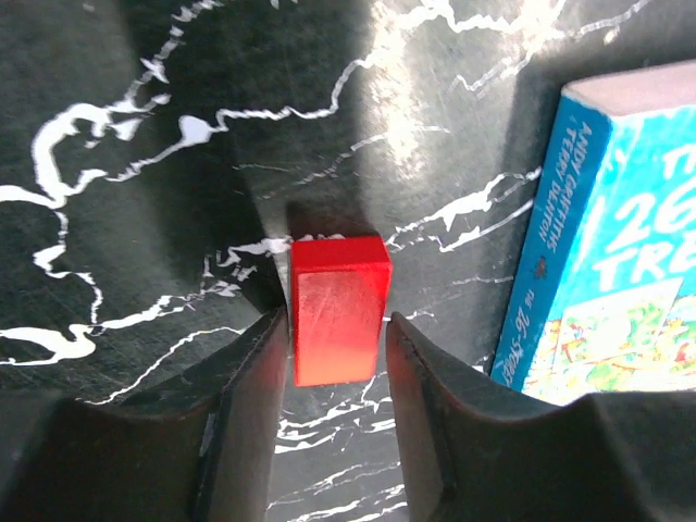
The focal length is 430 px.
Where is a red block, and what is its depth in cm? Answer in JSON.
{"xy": [342, 276], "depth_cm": 12.2}
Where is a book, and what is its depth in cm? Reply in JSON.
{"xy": [600, 318], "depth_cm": 14.1}
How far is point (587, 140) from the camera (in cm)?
10.2
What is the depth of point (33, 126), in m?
0.095
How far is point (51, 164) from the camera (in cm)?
10.1
